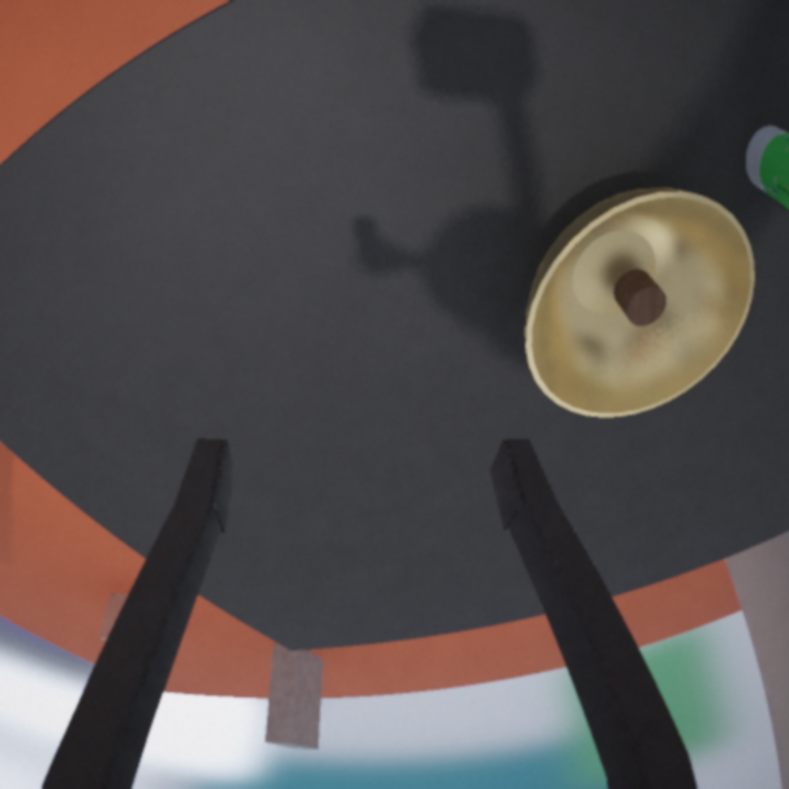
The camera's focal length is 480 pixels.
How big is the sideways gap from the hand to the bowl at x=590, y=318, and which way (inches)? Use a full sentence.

The off-center distance of the bowl at x=590, y=318 from the gripper centerline is 6.8 in to the right.

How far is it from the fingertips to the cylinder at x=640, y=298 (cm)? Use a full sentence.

The gap between the jaw tips and the cylinder at x=640, y=298 is about 24.9 cm.

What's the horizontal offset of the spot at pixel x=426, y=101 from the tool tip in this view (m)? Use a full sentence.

In the left-right direction, the spot at pixel x=426, y=101 is displaced from the claw by 0.042 m to the right.

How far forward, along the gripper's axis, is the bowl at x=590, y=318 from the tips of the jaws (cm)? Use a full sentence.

In the gripper's forward direction, the gap from the tips to the bowl at x=590, y=318 measures 17.8 cm.

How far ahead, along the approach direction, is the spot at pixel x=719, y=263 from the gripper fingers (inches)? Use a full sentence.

To be level with the spot at pixel x=719, y=263, the gripper must still advance 5.9 in.

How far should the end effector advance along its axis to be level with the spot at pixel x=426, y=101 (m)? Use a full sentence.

Projected onto the approach axis, the distance from the fingertips to the spot at pixel x=426, y=101 comes to 0.189 m.

